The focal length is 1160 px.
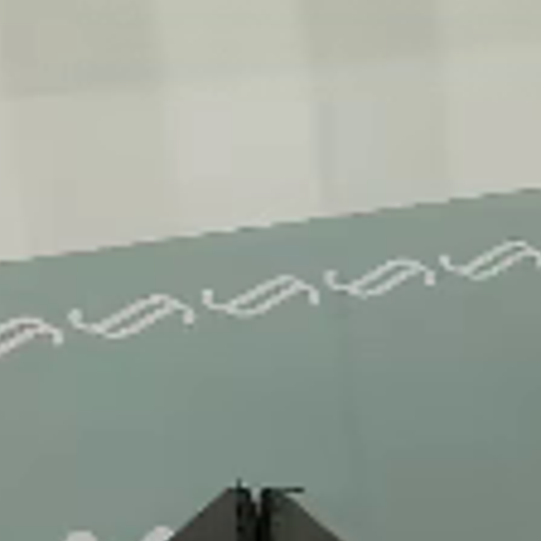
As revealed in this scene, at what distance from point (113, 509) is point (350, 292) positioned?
0.285 feet

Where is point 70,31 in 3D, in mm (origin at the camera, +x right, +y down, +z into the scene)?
(-50, -59, 292)

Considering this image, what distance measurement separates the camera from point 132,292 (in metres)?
0.30

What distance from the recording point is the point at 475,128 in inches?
12.91

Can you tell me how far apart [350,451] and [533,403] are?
0.193 ft

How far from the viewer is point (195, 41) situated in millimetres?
302

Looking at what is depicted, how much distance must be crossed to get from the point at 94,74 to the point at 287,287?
75mm

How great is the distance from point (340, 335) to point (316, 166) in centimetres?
4.7

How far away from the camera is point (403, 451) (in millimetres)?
328

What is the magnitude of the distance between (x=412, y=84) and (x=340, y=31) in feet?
0.08

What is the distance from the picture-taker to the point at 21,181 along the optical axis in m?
0.29

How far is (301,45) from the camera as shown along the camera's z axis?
1.019 ft

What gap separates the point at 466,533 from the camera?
0.34 metres

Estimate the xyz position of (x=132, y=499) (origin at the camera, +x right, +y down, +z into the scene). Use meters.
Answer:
(-0.036, 0.061, 0.304)

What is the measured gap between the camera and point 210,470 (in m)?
0.31

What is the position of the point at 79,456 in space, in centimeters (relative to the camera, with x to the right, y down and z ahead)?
(-5.0, 4.8, 29.9)

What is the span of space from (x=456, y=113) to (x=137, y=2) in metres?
0.09

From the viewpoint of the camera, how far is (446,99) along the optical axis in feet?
1.06
